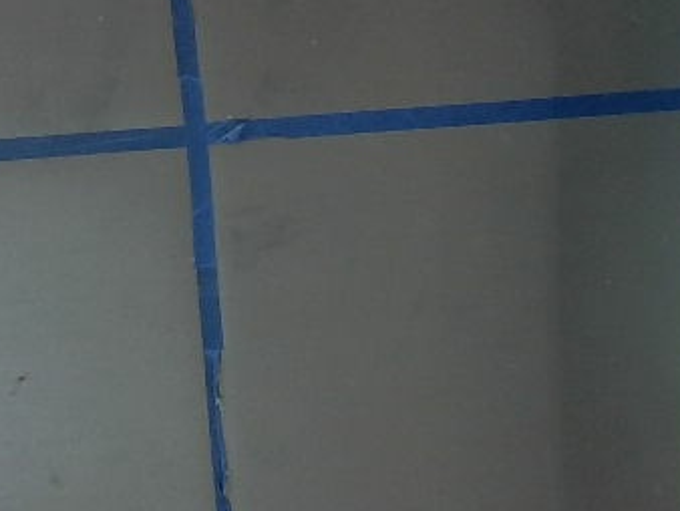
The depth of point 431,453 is 461 millimeters.
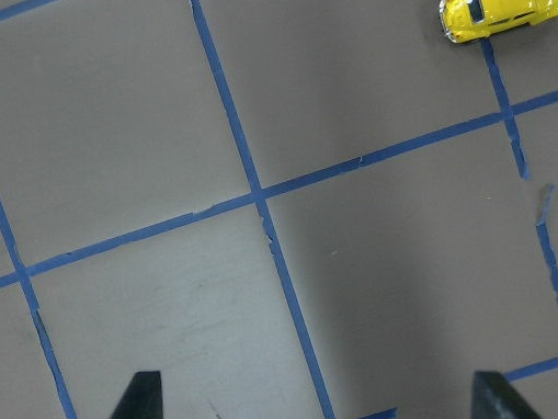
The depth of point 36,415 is 509 millimeters.
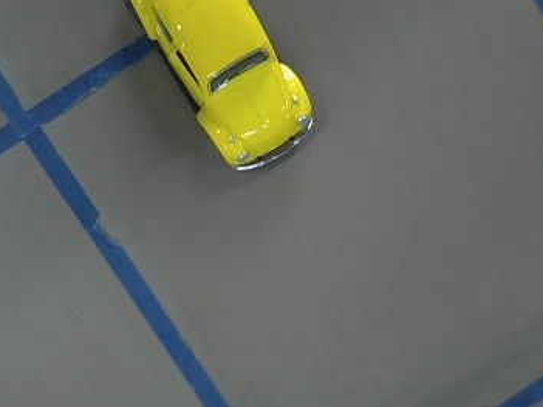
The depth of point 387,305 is 351 millimeters.
